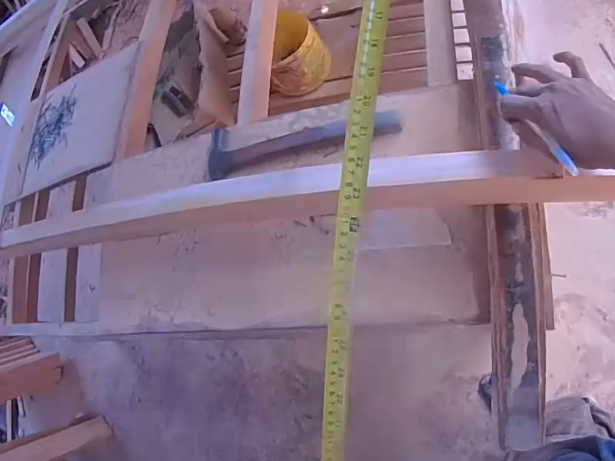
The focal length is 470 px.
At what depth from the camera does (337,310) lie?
1.259ft

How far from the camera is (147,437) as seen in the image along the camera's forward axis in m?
1.69

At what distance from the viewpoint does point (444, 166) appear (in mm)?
572

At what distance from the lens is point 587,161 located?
0.35 m

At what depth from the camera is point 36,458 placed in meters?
1.95

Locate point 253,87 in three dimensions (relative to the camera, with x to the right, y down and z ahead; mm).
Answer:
(-104, -258, 818)

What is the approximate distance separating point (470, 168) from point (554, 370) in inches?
37.23

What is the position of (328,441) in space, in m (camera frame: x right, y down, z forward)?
(0.014, 0.191, 0.398)

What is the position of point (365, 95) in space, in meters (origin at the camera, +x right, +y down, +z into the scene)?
(0.043, -0.109, 0.366)

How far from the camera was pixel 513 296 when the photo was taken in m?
0.51

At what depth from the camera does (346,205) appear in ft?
1.24

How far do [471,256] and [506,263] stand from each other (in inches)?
2.09

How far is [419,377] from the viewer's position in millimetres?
1179

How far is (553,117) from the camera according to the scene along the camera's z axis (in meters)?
0.38

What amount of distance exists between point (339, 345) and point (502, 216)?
0.922ft

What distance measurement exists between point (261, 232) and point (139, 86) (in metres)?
0.51
